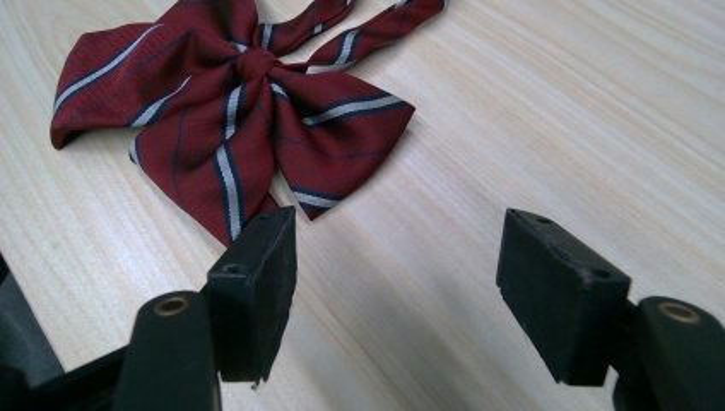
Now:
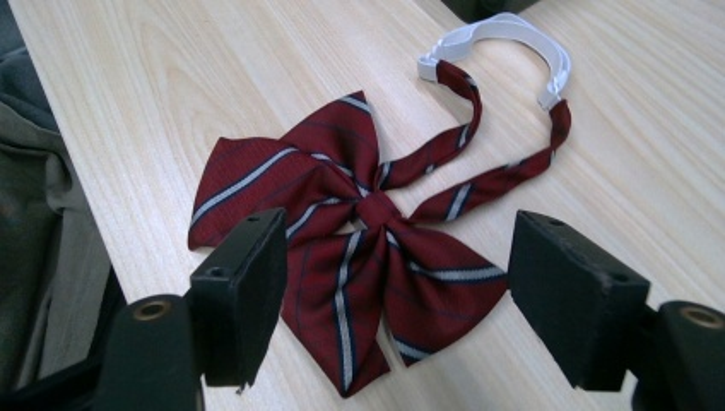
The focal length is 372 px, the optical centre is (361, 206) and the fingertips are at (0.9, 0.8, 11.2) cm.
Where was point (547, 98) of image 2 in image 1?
out of view
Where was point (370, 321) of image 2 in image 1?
[260, 172]
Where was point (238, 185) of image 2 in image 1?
[104, 69]
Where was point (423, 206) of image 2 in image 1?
[311, 58]
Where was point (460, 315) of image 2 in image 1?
[365, 152]
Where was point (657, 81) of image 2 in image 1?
out of view
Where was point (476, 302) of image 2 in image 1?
[378, 134]
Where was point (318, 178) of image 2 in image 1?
[193, 47]
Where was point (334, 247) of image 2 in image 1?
[212, 107]
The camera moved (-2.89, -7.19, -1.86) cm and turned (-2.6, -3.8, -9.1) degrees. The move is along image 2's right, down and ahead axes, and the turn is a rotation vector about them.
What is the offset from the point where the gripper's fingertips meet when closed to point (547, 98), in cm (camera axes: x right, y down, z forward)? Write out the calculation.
Same point in image 1: out of view, so can't triangulate
Depth ≈ 19.6 cm
Right of the camera = (x - centre x) · depth / focal length = (547 - 361) · 19.6 / 372 = 9.8 cm
Down from the camera = (y - centre y) · depth / focal length = (98 - 206) · 19.6 / 372 = -5.7 cm
From the fingertips = (right, down, depth) - fingertips = (9.8, -5.7, 19.6) - (0.9, 0.8, 11.2) = (8.9, -6.5, 8.4) cm
Would the fingertips close on that exact spot? no
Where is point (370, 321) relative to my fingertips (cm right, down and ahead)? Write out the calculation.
Same point in image 1: (260, 172)
Lens distortion: small
With the camera's turn undone = (260, 172) rotated by (2.6, 3.8, 9.1) degrees = (293, 142)
Parallax in y = 142 - 321 = -179 px
Pixels from centre = 142 - 206 = -64 px
Depth = (focal length · move down - pixels from centre · move ahead) / parallax = (372 · (-7.19) - (-64) · (-1.86)) / (-179) = (-2674.68 - 119.04) / (-179) = -2793.72 / (-179) = 15.6 cm
Right of the camera = (x - centre x) · depth / focal length = (370 - 361) · 15.6 / 372 = 0.4 cm
Down from the camera = (y - centre y) · depth / focal length = (321 - 206) · 15.6 / 372 = 4.8 cm
From the fingertips = (right, down, depth) - fingertips = (0.4, 4.8, 15.6) - (0.9, 0.8, 11.2) = (-0.5, 4.0, 4.4) cm
Would the fingertips close on that exact spot? no
